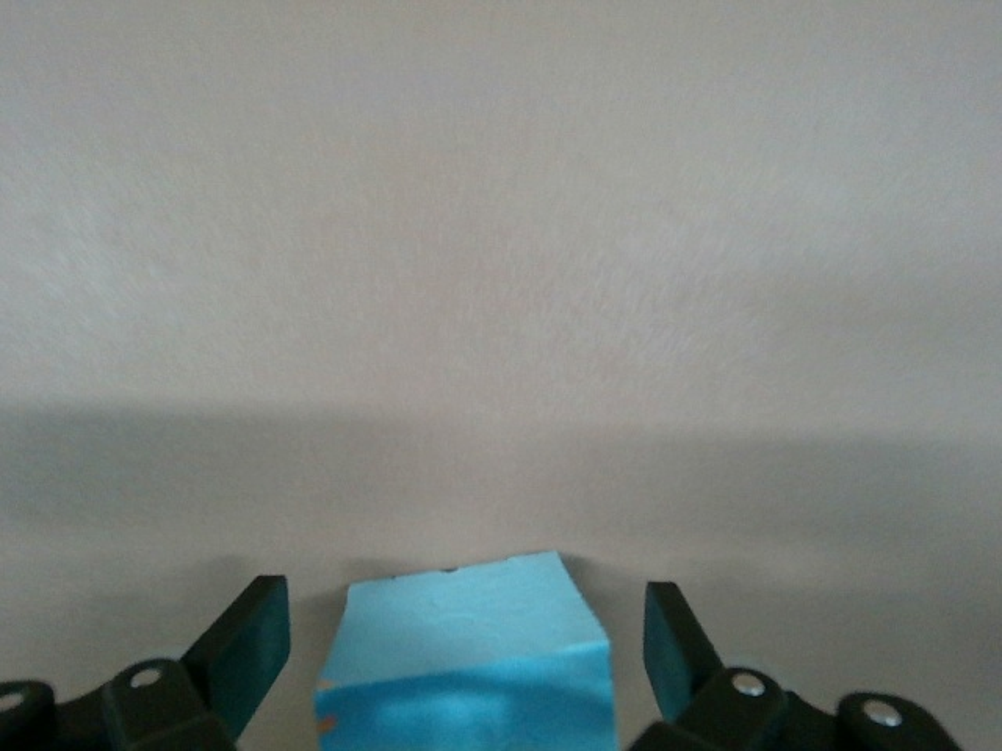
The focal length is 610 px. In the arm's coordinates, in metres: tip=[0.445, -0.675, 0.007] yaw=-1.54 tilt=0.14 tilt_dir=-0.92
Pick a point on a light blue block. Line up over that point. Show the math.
Light blue block: pixel (475, 657)
Where the gripper would land: (467, 611)
Error right in the image ≈ 0.000 m
Error up in the image ≈ 0.004 m
Image right, in the arm's axes = (cos(yaw), sin(yaw)) = (cos(-1.54), sin(-1.54)) = (0.031, -1.000)
Image up, in the arm's axes = (-sin(yaw), cos(yaw)) = (1.000, 0.031)
Move = error right × image right + error up × image up = 0.000 × (0.031, -1.000) + 0.004 × (1.000, 0.031) = (0.004, 0.000) m
Goal = tip + move = (0.445, -0.675) + (0.004, 0.000) = (0.449, -0.675) m
Length of the move = √(0.004² + 0.000²) = 0.004 m
Lined up already (within 0.02 m)? 0.004 < 0.02, so yes
